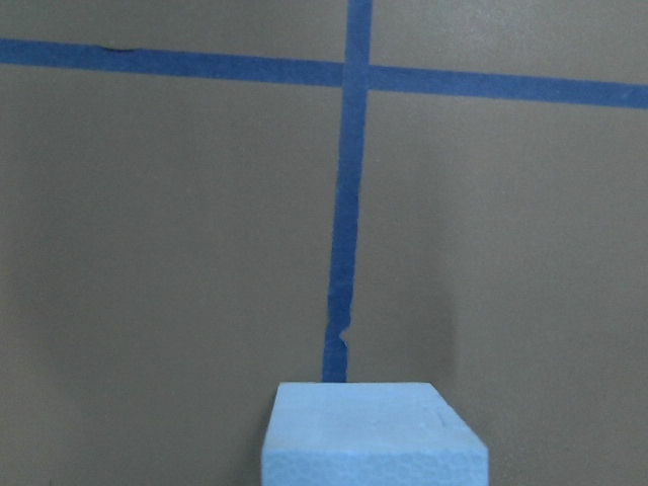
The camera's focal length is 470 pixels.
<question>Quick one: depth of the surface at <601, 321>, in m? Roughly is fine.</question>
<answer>0.19 m.</answer>
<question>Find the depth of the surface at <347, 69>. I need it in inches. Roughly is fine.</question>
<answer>7 in.</answer>
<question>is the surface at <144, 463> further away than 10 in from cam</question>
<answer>No.</answer>
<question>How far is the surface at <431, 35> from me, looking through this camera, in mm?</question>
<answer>186 mm.</answer>
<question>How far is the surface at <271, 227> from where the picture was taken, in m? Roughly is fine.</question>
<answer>0.19 m.</answer>
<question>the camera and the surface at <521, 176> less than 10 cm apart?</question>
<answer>No.</answer>
